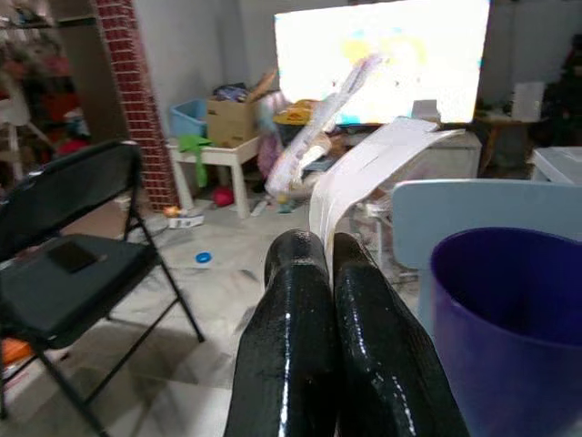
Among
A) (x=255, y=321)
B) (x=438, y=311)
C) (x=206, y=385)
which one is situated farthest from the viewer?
(x=206, y=385)

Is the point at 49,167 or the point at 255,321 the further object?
the point at 49,167

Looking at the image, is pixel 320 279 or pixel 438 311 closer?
pixel 320 279

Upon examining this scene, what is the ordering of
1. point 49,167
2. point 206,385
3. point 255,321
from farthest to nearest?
point 206,385
point 49,167
point 255,321

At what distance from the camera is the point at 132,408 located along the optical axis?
100.6 centimetres

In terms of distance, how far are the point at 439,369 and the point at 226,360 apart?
116.2 cm

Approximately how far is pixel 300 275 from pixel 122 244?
1.101m

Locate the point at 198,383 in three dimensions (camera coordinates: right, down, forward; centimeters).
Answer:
(-27.1, 47.6, 105.6)

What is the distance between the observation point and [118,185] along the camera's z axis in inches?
37.38

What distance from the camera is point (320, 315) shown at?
0.204 ft

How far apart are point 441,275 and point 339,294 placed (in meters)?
0.585

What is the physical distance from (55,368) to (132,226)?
0.404 m

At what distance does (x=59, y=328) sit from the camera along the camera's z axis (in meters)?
0.811

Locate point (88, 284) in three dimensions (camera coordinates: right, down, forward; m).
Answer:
(-0.505, 0.165, 0.910)

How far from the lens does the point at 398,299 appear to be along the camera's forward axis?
0.070 metres

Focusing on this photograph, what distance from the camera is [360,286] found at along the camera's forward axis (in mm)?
67

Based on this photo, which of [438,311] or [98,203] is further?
[98,203]

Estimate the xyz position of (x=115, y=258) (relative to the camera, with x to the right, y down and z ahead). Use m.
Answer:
(-0.481, 0.110, 0.997)

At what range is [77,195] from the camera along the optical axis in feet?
2.717

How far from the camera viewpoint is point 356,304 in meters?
0.064

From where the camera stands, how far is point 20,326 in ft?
2.578

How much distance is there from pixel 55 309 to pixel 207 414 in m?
0.460

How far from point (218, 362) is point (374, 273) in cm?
115.6
